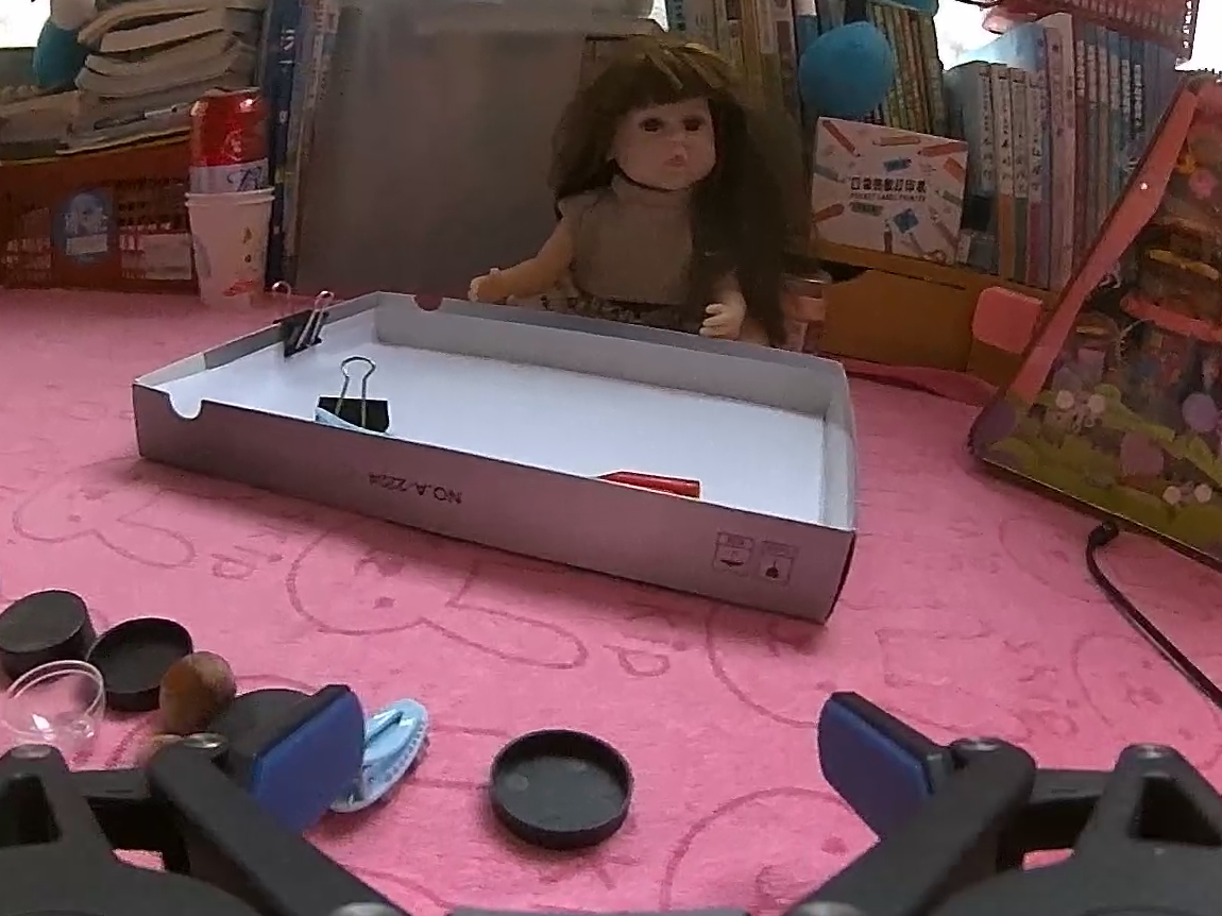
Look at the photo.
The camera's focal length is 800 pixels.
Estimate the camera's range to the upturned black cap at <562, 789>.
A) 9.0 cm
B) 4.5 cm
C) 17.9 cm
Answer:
C) 17.9 cm
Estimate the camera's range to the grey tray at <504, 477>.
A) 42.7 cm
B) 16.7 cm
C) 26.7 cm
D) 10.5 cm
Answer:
C) 26.7 cm
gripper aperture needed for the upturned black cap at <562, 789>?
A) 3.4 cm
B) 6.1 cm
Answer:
A) 3.4 cm
